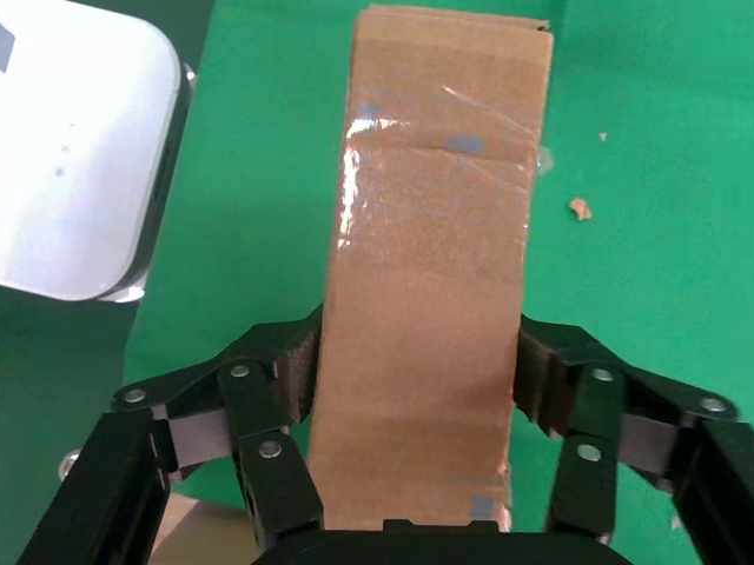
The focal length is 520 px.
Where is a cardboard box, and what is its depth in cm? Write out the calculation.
Position in the image: (449, 67)
Edge pixels: (330, 264), (522, 281)
Apparent size = √((522 - 330)² + (281 - 264)²) = 193 px
Real size ≈ 5.0 cm
Depth = focal length × real size / apparent size = 520 × 5.0 / 193 = 13.5 cm
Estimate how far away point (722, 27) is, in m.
0.350
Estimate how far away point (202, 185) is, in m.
0.374
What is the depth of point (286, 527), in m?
0.076
